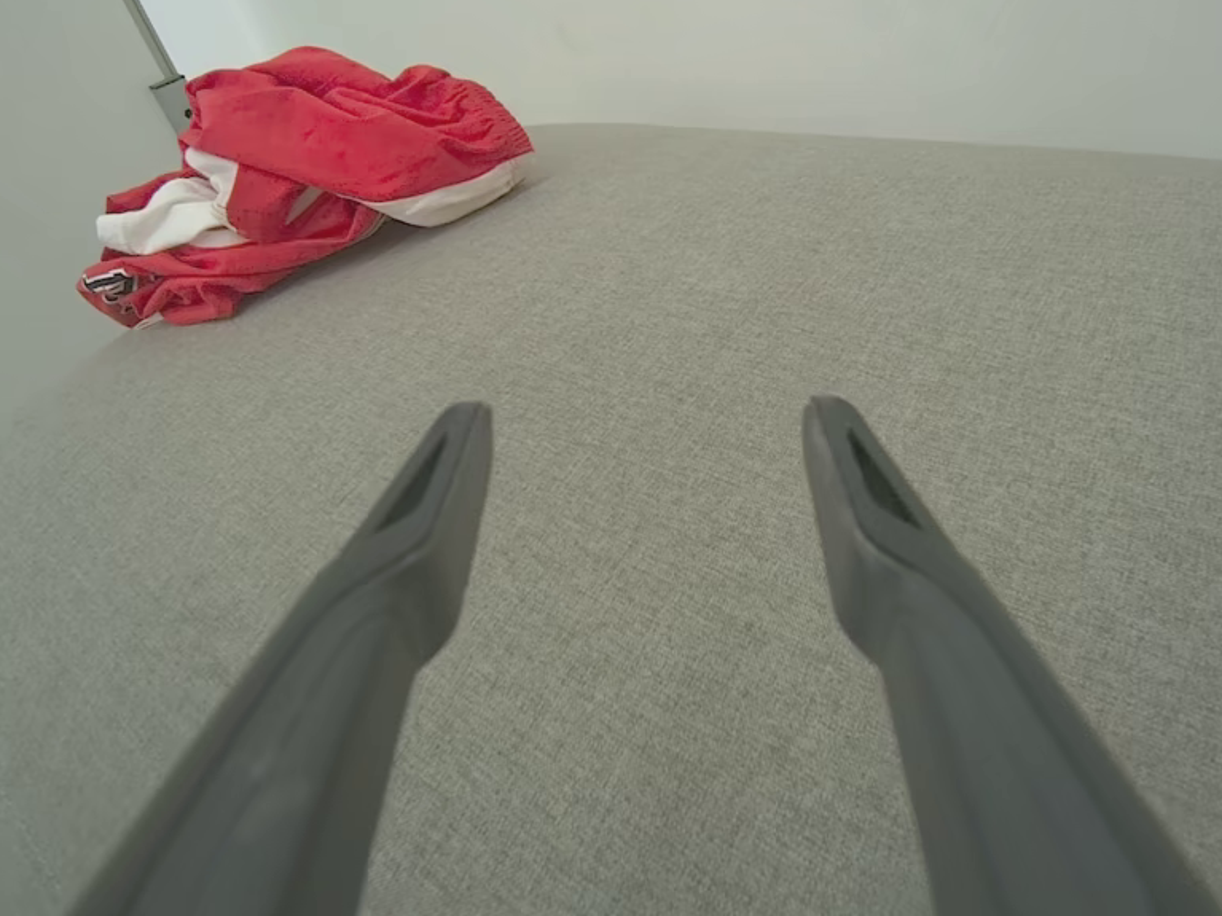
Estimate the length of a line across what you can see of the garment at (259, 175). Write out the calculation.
Real span ≈ 22.2 cm
Opposite edges: (102, 243), (476, 84)
Span in the image = √((476 − 102)² + (243 − 84)²) = 406 px
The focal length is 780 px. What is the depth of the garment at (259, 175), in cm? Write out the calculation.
Depth = focal length × real span / span in the image = 780 × 22.2 / 406 = 42.7 cm
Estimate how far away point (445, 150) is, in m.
0.422
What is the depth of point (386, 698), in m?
0.074
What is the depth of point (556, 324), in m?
0.332
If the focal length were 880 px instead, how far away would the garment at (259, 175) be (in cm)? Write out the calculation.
Depth = focal length × real span / span in the image = 880 × 22.2 / 406 = 48.1 cm
